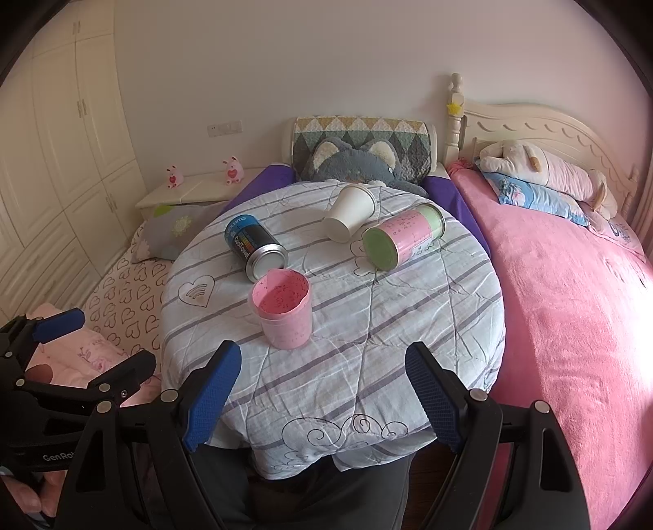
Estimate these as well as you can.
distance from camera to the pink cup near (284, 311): 10 inches
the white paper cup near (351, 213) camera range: 16 inches
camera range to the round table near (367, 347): 11 inches
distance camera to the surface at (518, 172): 32 inches
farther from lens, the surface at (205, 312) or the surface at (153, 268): the surface at (153, 268)
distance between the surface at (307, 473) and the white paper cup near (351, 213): 18 inches
